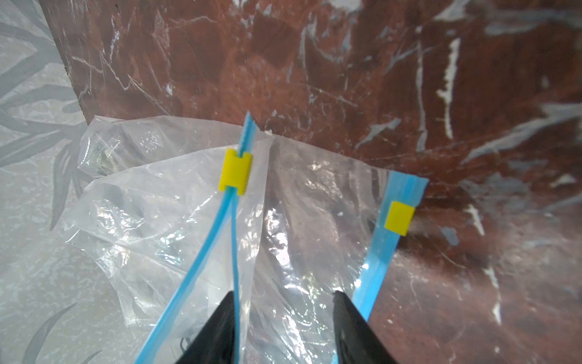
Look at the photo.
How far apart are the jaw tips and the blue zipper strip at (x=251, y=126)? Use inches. Approx. 4.0 inches
